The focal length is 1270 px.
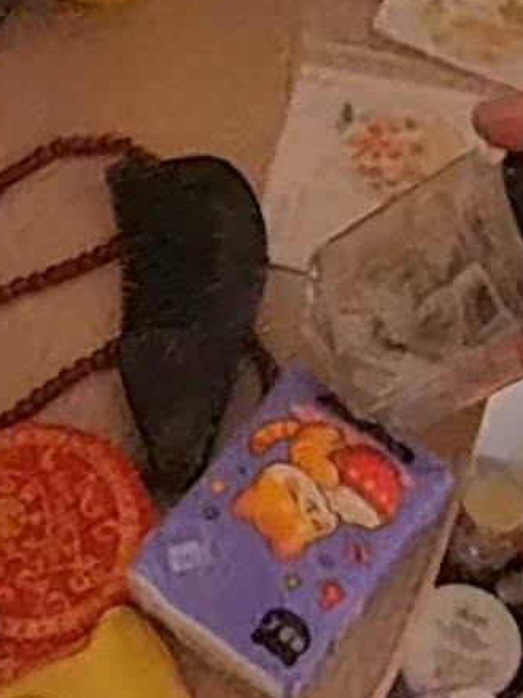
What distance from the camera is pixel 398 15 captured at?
1.436ft

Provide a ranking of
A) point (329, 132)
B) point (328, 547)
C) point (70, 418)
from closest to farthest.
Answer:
point (328, 547) → point (70, 418) → point (329, 132)

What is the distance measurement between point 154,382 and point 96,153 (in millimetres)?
85

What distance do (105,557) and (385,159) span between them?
0.159 meters

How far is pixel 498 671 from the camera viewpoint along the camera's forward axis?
2.656 feet

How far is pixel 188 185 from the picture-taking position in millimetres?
391

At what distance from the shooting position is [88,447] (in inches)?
13.64

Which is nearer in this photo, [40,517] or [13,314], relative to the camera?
[40,517]

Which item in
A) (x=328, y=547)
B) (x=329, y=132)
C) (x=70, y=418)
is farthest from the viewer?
(x=329, y=132)

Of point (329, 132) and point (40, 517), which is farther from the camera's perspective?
point (329, 132)

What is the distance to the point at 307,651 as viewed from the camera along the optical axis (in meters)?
0.304

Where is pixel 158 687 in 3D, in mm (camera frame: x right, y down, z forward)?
(-26, 84, 309)

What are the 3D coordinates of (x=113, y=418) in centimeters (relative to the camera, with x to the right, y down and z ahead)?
(-4.1, 2.0, 35.4)

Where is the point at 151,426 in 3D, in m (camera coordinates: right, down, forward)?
(-0.031, 0.022, 0.353)

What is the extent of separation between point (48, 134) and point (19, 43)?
3.3cm

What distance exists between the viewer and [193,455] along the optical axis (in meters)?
0.347

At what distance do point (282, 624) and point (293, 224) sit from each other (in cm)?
13.5

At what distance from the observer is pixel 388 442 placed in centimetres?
33.0

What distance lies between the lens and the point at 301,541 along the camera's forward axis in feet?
1.023

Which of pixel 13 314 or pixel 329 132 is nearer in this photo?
pixel 13 314

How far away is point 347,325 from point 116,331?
8.0 cm

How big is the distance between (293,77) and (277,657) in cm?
20.7

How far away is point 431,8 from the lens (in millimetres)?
438
